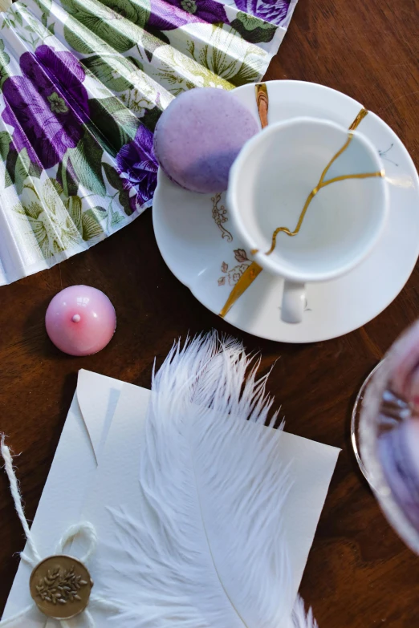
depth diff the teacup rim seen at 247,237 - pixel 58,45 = -7.0cm
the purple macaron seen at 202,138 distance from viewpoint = 35.0cm
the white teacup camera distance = 35.2cm
